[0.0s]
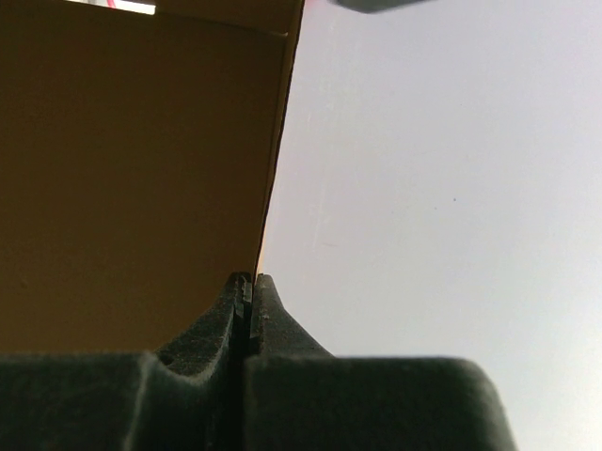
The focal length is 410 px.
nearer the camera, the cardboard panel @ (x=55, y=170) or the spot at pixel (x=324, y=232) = The cardboard panel @ (x=55, y=170)
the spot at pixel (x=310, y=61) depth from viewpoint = 0.560m
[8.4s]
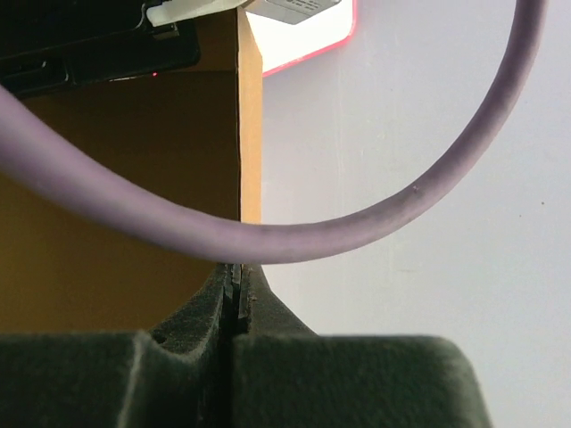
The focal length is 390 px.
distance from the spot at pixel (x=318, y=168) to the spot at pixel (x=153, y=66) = 0.439m
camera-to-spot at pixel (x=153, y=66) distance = 0.149m
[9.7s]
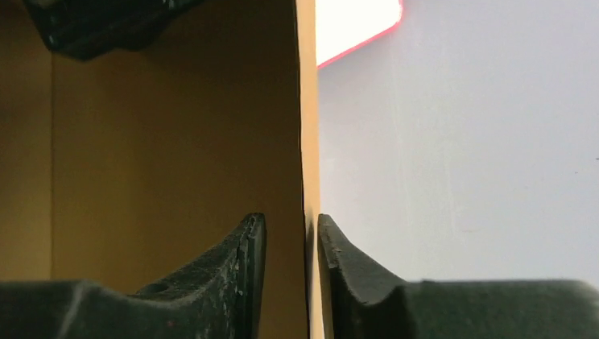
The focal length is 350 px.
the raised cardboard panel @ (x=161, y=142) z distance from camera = 0.189m
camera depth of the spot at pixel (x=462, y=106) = 0.523m
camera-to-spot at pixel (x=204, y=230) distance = 0.177m
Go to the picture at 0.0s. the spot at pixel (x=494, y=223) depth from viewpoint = 0.598m
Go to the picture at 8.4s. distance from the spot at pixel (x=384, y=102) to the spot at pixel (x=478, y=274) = 0.266m
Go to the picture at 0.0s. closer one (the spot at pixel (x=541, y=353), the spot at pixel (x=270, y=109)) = The spot at pixel (x=270, y=109)
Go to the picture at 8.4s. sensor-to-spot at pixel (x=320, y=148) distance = 0.574m
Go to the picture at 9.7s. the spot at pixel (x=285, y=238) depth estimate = 0.163m
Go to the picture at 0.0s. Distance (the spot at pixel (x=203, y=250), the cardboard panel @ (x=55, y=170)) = 0.078m
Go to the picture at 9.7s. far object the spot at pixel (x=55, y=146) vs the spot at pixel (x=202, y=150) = The spot at pixel (x=55, y=146)
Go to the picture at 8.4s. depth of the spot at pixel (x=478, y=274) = 0.535m
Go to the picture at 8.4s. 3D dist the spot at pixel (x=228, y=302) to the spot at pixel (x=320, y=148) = 0.495m
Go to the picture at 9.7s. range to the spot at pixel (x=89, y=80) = 0.208m
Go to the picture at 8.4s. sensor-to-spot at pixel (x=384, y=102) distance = 0.554m
